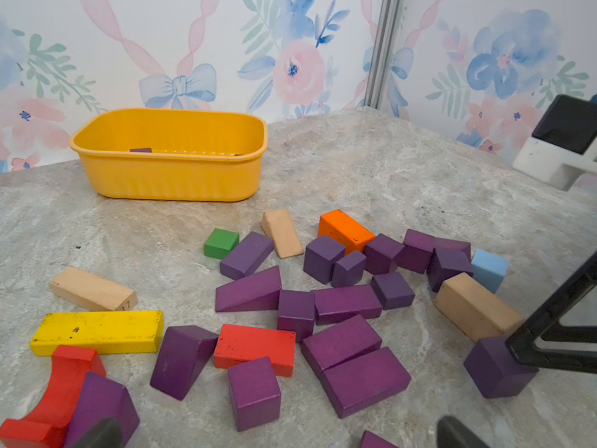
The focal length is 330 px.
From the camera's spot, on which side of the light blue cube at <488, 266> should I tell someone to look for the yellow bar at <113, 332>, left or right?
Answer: left
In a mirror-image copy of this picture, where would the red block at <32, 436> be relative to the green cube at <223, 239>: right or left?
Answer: right
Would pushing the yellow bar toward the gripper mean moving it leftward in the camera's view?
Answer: no
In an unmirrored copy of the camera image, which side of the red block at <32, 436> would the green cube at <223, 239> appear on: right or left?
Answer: right
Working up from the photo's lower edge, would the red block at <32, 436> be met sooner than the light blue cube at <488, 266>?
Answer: yes
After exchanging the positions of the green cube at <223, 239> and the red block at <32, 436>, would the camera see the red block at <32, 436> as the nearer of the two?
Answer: no
